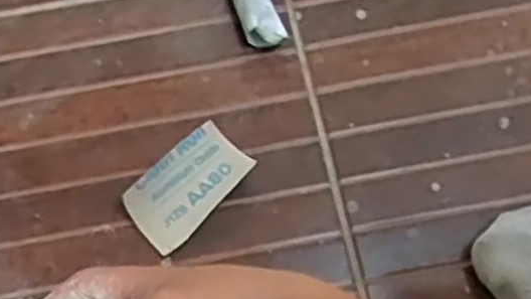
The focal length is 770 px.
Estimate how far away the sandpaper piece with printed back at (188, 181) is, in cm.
60.2
